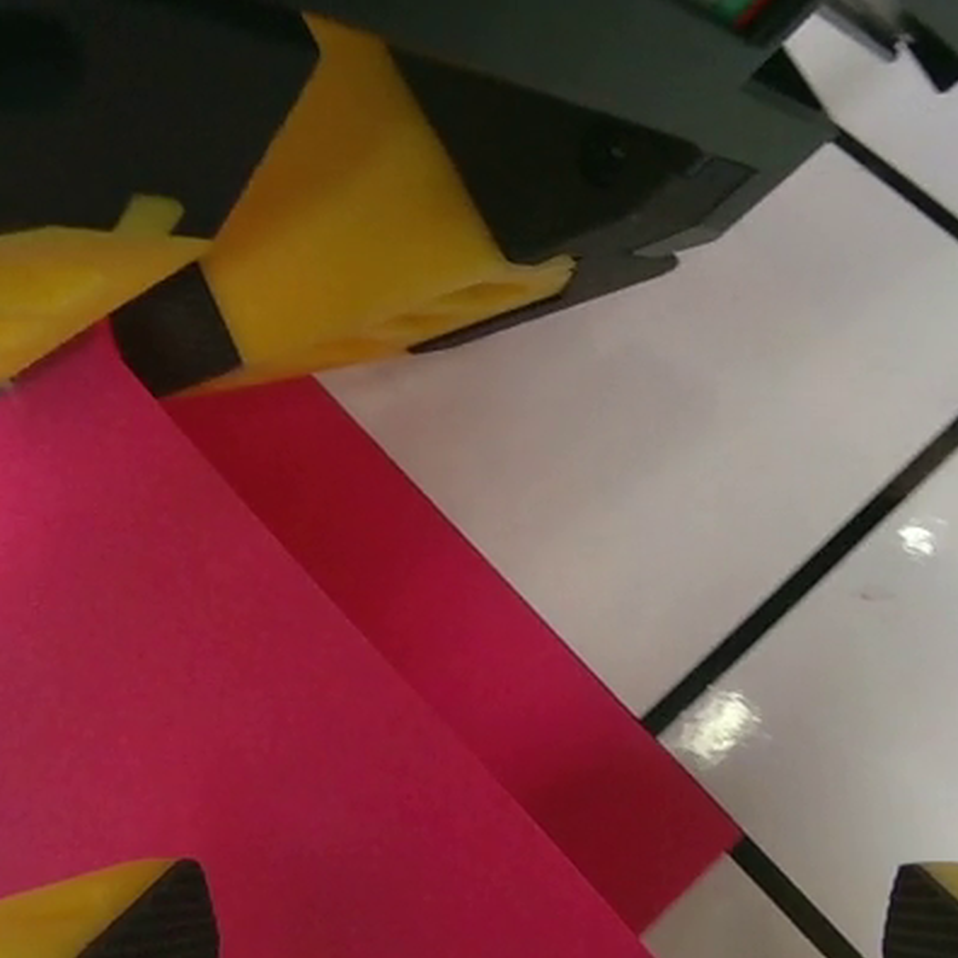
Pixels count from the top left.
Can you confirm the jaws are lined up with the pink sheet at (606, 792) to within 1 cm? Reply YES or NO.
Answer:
NO
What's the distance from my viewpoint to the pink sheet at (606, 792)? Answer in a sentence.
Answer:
The estimated depth of the pink sheet at (606, 792) from the camera is 14.3 cm.
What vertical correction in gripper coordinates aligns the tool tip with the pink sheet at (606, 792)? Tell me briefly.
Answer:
You'd move 2.3 cm down.
